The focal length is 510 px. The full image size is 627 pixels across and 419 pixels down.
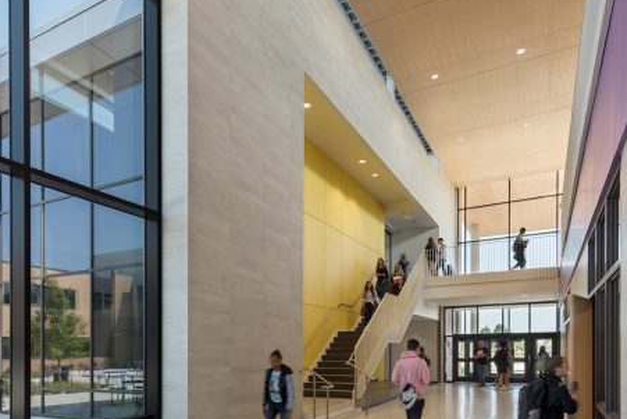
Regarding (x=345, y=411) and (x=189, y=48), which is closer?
(x=189, y=48)

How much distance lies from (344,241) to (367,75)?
207 inches

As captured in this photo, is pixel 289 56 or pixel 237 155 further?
pixel 289 56

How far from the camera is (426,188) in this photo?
20.9 m

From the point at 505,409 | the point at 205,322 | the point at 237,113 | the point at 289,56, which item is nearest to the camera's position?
the point at 205,322

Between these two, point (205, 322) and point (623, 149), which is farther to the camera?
point (205, 322)

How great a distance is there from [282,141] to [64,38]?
4157 mm

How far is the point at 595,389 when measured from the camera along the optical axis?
547cm

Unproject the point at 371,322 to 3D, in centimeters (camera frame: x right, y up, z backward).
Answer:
(151, -296, -1308)

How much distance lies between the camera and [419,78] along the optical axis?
49.5 feet

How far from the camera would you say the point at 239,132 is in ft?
28.1

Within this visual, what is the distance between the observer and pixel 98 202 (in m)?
6.80

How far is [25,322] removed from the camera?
17.7 ft

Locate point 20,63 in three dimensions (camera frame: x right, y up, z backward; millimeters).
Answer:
(-3316, 1631, -5822)

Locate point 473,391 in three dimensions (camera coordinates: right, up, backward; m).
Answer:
(5.55, -6.36, -17.34)

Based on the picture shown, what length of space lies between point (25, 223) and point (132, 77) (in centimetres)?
300

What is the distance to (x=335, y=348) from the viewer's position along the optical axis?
14524 millimetres

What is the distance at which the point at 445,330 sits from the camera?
22.4 metres

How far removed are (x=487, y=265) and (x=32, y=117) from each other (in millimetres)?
17062

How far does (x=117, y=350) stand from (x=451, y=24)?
10.5m

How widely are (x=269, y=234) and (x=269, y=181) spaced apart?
967 millimetres

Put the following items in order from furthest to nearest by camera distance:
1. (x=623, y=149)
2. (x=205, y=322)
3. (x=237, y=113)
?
(x=237, y=113)
(x=205, y=322)
(x=623, y=149)

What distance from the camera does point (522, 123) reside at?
18.2 meters
